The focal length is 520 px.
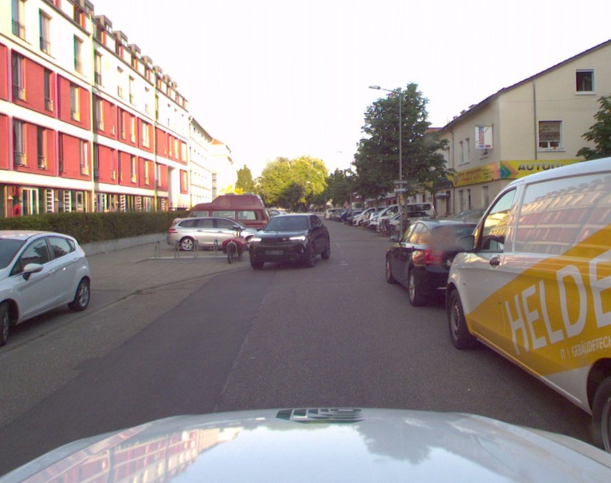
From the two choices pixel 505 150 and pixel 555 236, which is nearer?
pixel 555 236

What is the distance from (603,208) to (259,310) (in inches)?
240

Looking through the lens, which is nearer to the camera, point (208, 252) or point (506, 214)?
point (506, 214)

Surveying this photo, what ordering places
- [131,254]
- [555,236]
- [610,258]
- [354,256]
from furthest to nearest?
[131,254] > [354,256] > [555,236] > [610,258]

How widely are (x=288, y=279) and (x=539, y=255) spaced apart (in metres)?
8.83

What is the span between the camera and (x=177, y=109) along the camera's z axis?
5918 cm

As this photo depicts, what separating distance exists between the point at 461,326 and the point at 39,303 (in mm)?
6109

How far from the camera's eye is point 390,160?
3191 cm

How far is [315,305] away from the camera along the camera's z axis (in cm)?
870

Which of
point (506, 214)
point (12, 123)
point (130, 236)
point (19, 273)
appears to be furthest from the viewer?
point (12, 123)

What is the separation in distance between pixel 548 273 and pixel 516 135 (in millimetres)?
28323

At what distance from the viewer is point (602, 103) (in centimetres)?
2907

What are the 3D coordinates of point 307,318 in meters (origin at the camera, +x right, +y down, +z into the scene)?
(0.03, 1.10, 7.69)

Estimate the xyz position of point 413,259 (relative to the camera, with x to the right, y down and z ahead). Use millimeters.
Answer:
(1666, 258, 8056)

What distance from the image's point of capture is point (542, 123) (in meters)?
29.4

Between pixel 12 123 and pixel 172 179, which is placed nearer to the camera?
pixel 12 123

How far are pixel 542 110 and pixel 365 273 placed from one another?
21833mm

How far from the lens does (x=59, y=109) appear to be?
32.1 metres

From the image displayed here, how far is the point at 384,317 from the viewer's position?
772cm

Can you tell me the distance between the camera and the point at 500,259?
4.42m

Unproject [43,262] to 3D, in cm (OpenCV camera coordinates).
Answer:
(-427, 34, 856)

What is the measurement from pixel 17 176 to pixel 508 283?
1142 inches

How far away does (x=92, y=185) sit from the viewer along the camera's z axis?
36.6 meters
